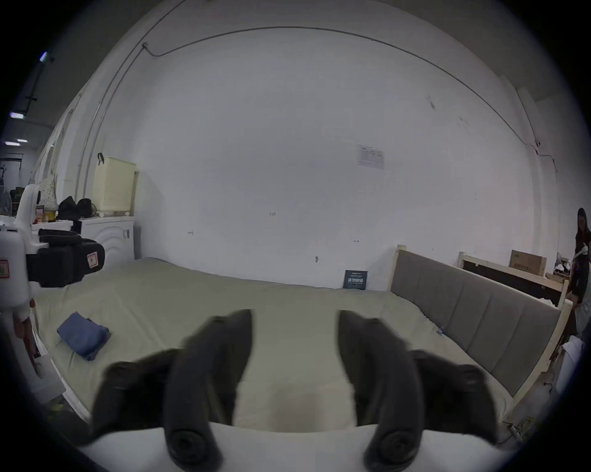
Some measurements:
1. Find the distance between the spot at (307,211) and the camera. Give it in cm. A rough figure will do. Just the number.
118
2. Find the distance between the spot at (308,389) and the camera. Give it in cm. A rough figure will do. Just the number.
35
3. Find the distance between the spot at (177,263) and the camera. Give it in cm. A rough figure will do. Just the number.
123
